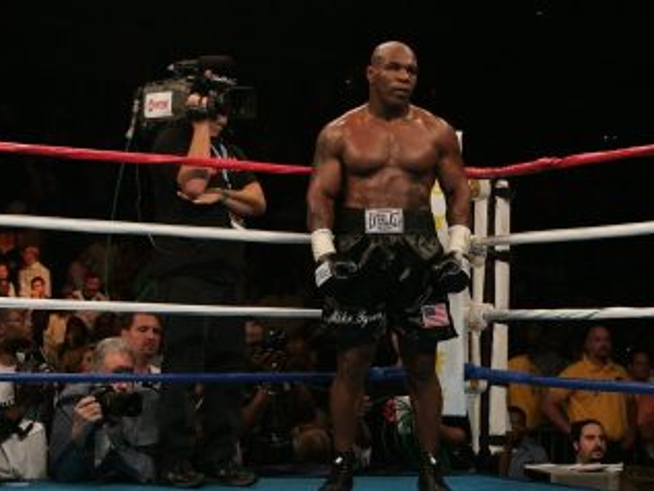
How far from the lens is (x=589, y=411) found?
19.6 feet

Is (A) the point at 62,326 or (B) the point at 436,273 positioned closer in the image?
(B) the point at 436,273

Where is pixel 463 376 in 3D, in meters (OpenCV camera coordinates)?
(0.39, 0.37, 4.06)

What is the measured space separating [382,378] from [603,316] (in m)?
0.69

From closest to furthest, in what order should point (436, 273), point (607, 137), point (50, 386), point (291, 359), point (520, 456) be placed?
point (436, 273)
point (50, 386)
point (520, 456)
point (291, 359)
point (607, 137)

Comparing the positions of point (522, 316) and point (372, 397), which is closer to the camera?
point (522, 316)

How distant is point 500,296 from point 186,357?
902mm

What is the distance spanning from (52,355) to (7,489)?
3.89m

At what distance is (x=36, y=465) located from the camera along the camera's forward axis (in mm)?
3935

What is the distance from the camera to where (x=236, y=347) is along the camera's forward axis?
3.88m

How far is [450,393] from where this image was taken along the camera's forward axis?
4044 millimetres

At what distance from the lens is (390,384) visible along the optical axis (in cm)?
428

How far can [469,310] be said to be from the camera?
4.11 meters

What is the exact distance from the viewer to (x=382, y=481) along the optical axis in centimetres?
401

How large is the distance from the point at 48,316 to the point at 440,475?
4889 mm

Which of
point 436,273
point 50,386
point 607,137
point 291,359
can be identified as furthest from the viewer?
point 607,137

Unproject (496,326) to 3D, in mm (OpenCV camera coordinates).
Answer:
(484, 233, 4092)

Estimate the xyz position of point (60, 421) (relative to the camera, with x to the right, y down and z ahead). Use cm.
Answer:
(-71, 47, 386)

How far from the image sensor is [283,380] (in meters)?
3.78

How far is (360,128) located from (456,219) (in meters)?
0.32

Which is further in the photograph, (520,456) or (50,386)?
(520,456)

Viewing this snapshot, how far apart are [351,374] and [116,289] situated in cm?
539

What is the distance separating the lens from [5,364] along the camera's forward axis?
4089 mm
